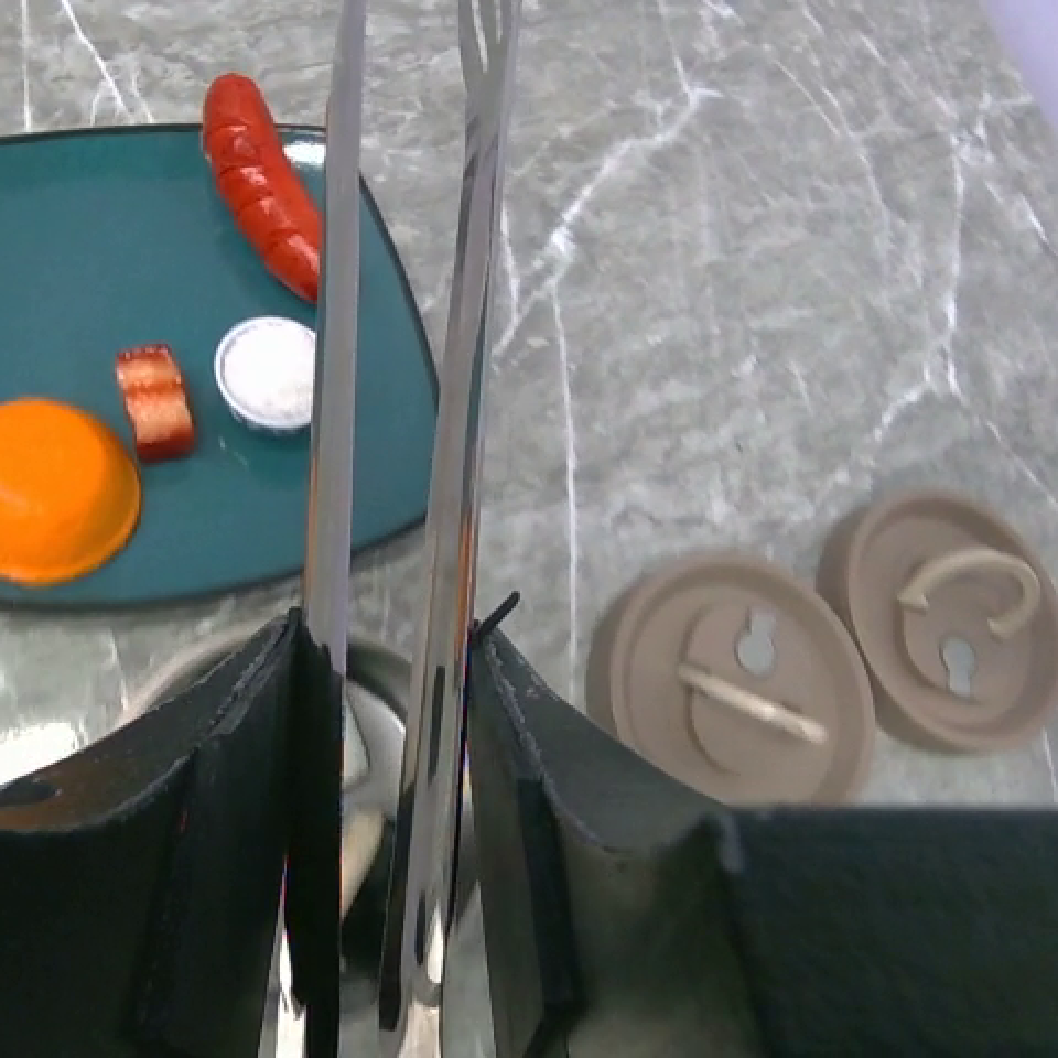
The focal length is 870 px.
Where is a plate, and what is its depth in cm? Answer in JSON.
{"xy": [38, 254], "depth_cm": 30.8}
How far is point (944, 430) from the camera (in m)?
0.421
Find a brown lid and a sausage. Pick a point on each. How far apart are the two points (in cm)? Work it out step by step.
Brown lid: pixel (724, 673), depth: about 32.7 cm
Sausage: pixel (263, 192), depth: about 31.4 cm
Offset in the image plane: about 24.8 cm
Depth offset = 32.7 - 31.4 = 1.3 cm
Total distance = sqrt(offset in the image plane^2 + depth offset^2) = sqrt(24.8^2 + 1.3^2) = 24.8 cm
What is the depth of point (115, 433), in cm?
29.8
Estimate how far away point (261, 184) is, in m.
0.314
